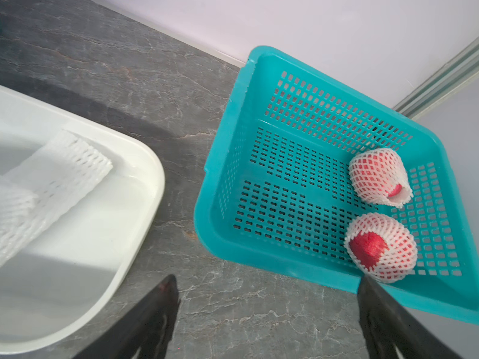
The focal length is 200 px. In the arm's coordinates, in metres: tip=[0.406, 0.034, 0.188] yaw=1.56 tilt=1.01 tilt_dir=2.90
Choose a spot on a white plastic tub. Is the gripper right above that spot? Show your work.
White plastic tub: at (55, 285)
Where the gripper would land: (216, 291)
Offset right in the picture ≈ -0.150 m
Offset up in the picture ≈ 0.002 m
Picture right, in the arm's axes = (cos(yaw), sin(yaw)) = (cos(1.56), sin(1.56)) = (0.011, 1.000)
Picture up, in the arm's axes = (-sin(yaw), cos(yaw)) = (-1.000, 0.011)
Move = offset right × picture right + offset up × picture up = -0.150 × (0.011, 1.000) + 0.002 × (-1.000, 0.011) = (-0.004, -0.150) m
Goal = tip + move = (0.406, 0.034) + (-0.004, -0.150) = (0.402, -0.116) m
Distance to move = √((-0.004)² + (-0.150)²) = 0.150 m
Lined up (within 0.02 m)? 0.150 ≥ 0.02, so no
